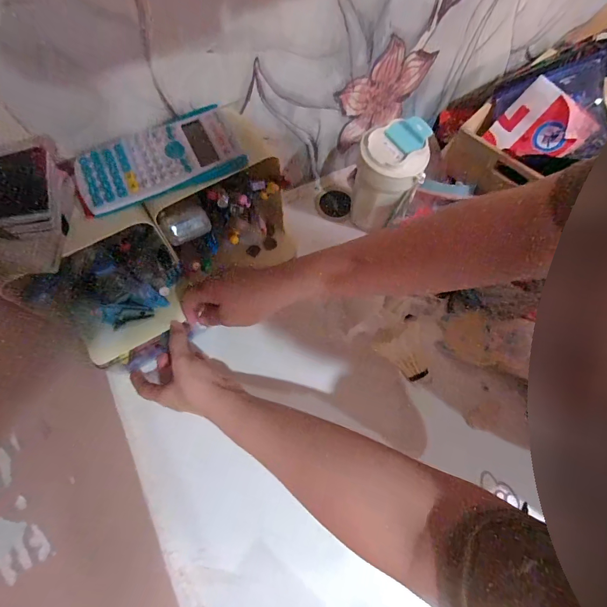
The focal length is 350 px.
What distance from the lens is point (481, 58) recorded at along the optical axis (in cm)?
54.8

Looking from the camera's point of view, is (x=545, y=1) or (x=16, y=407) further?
(x=545, y=1)

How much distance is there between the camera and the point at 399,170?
1.426 feet

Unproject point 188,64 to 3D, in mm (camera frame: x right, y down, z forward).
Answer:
(-115, -238, 348)

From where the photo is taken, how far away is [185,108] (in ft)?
1.238

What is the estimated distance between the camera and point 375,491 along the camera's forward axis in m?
0.288

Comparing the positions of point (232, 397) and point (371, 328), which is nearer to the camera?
point (232, 397)

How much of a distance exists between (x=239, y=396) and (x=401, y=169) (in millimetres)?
331

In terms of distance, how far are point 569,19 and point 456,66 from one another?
207 millimetres

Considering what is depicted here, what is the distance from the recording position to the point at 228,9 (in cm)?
32.4

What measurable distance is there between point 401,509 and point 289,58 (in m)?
0.464

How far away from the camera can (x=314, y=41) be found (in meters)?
0.392

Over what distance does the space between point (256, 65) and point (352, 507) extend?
0.447 metres

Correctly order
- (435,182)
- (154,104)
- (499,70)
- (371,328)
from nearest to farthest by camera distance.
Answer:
1. (154,104)
2. (371,328)
3. (435,182)
4. (499,70)

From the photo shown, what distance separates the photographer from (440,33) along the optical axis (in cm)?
46.6

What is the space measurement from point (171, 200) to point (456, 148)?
16.75 inches

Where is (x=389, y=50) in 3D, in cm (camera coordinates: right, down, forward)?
(11.0, -32.4, 44.9)

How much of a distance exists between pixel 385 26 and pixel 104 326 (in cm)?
49.4

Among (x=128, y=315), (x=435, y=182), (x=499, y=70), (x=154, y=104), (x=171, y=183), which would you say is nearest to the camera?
(x=171, y=183)

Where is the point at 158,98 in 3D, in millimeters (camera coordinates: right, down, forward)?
(-148, -209, 357)

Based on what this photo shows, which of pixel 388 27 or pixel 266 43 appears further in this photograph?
pixel 388 27

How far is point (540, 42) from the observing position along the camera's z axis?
569 mm

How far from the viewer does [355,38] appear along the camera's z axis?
0.412 m
